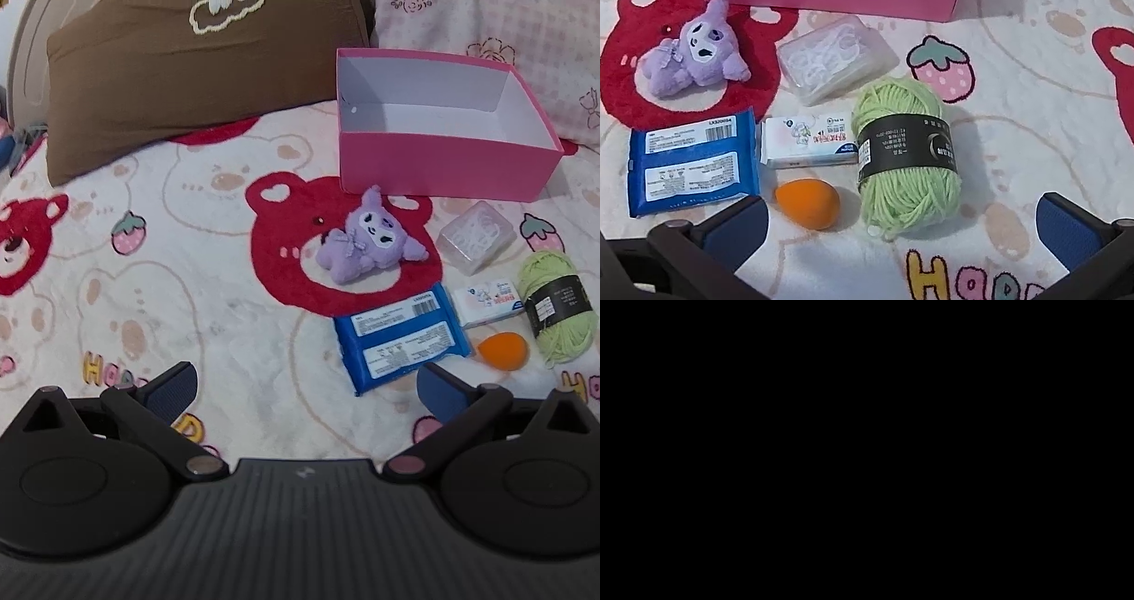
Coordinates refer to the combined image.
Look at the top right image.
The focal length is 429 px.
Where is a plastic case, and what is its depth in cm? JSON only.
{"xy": [833, 59], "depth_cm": 35.3}
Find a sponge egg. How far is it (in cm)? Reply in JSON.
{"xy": [807, 204], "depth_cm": 28.3}
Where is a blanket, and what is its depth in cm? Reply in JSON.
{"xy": [1049, 73], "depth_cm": 37.3}
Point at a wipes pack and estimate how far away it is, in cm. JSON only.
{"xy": [693, 168], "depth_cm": 30.1}
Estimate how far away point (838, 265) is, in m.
0.279
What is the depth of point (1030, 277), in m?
0.276
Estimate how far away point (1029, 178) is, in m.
0.319
